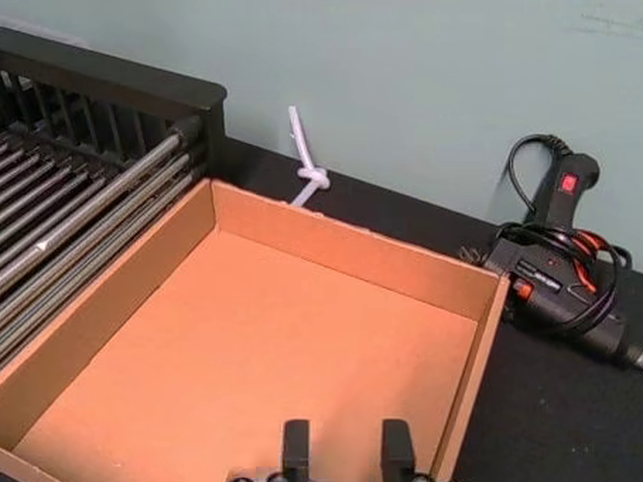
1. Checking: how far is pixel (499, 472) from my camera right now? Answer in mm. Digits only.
264
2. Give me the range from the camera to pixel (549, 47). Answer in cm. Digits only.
33.6
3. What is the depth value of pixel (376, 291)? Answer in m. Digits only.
0.352
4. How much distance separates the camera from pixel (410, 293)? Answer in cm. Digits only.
34.7
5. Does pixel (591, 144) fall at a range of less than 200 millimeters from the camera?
no
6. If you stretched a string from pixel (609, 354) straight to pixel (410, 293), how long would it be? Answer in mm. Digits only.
118
